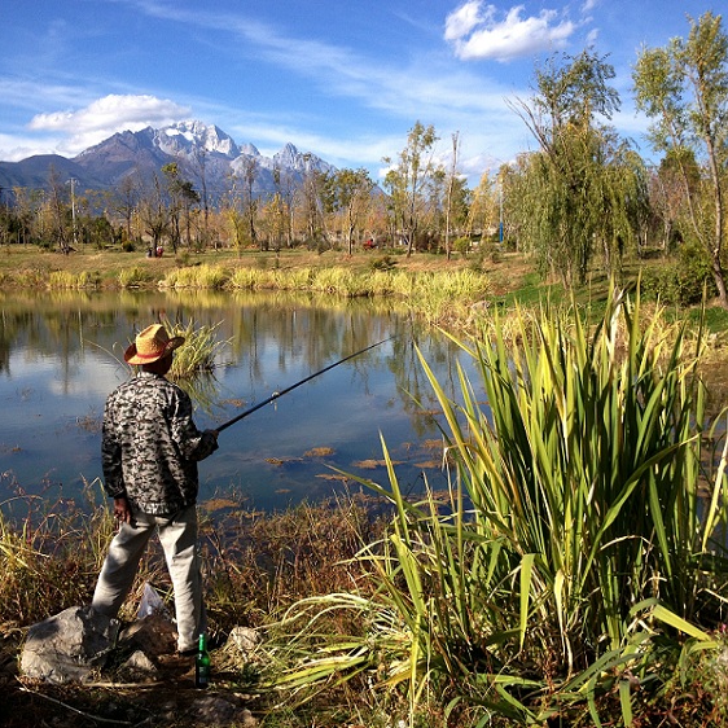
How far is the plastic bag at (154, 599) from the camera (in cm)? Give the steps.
Edges: (146, 582), (146, 617)
Real span ≈ 17.2 cm
Span in pixels = 617 - 582 = 35 px
Focal length ≈ 700 px
Distance = focal length · real span / span in pixels = 700 · 17.2 / 35 = 344.0 cm
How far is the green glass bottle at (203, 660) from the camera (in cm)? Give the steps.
Edges: (202, 633), (202, 687)
Real span ≈ 21.9 cm
Span in pixels = 687 - 633 = 54 px
Distance = focal length · real span / span in pixels = 700 · 21.9 / 54 = 283.9 cm
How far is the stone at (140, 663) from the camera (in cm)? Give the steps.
Edges: (117, 669), (158, 669)
Real span ≈ 17.0 cm
Span in pixels = 158 - 117 = 41 px
Distance = focal length · real span / span in pixels = 700 · 17.0 / 41 = 290.2 cm
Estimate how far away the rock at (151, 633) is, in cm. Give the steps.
Edges: (119, 636), (176, 636)
Real span ≈ 26.6 cm
Span in pixels = 176 - 119 = 57 px
Distance = focal length · real span / span in pixels = 700 · 26.6 / 57 = 326.7 cm
